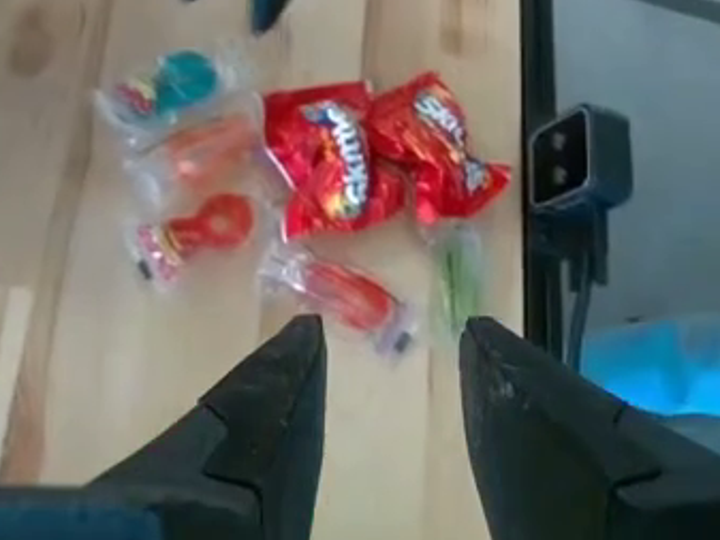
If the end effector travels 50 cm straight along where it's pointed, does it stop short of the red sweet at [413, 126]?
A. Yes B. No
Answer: B
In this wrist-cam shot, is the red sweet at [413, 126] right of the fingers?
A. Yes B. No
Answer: A
